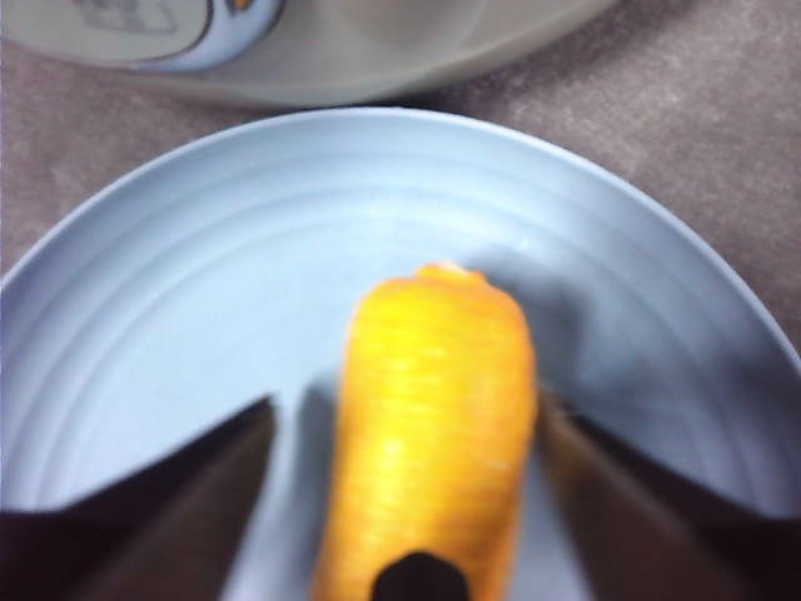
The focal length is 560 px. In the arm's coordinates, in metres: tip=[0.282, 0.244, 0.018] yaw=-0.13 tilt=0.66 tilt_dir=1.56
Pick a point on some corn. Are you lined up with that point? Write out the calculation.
Corn: at (432, 425)
Where the gripper would land, going straight down: (410, 407)
Gap right in the picture ≈ 0.007 m
Gap up in the picture ≈ -0.006 m
Picture right, in the arm's axes = (cos(yaw), sin(yaw)) = (cos(-0.13), sin(-0.13)) = (0.992, -0.130)
Picture up, in the arm's axes = (-sin(yaw), cos(yaw)) = (0.130, 0.992)
Move = gap right × picture right + gap up × picture up = 0.007 × (0.992, -0.130) + (-0.006) × (0.130, 0.992) = (0.006, -0.007) m
Goal = tip + move = (0.282, 0.244) + (0.006, -0.007) = (0.288, 0.237) m
Distance to move = √(0.006² + (-0.007)²) = 0.009 m
Lined up (within 0.02 m)? 0.009 < 0.02, so yes
